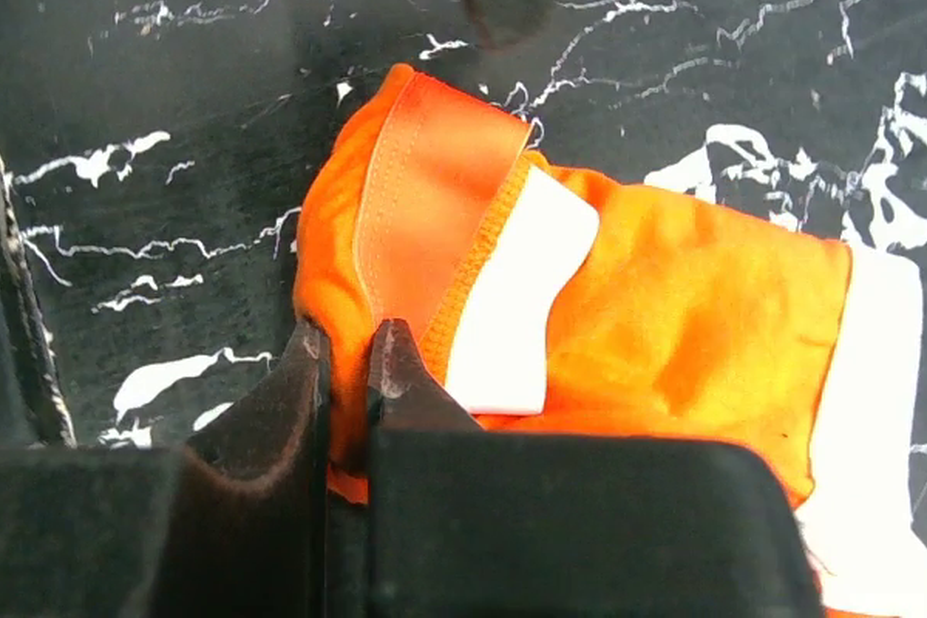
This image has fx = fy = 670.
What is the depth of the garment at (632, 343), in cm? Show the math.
Actual size: about 14.1 cm
Edge pixels: (300, 263), (911, 410)
Size in the image = sqrt((911 - 300)^2 + (410 - 263)^2) = 628 px
Distance = focal length * actual size / size in the image = 670 * 14.1 / 628 = 15.0 cm
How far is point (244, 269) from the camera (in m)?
0.178
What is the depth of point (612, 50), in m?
0.217
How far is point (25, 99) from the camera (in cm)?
18.9
